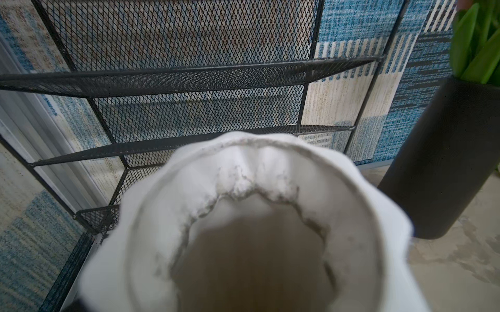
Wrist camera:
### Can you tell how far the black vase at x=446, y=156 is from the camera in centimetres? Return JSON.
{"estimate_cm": 20.8}

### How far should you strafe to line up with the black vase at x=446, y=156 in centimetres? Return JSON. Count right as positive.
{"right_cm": 24.8}

